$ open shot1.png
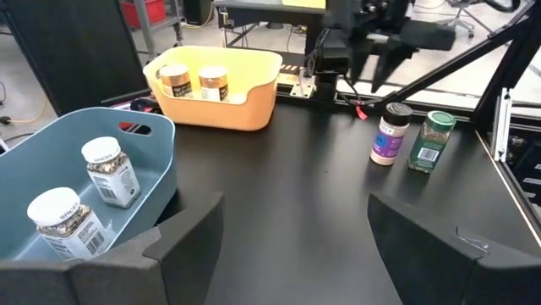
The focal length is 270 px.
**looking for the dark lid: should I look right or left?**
Right

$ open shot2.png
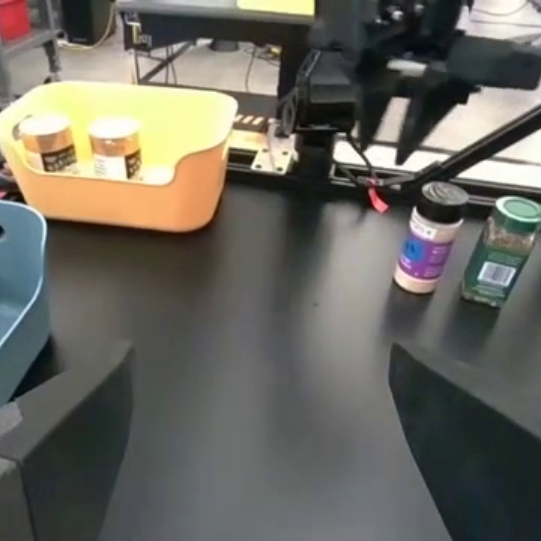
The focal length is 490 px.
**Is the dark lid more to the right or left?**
Right

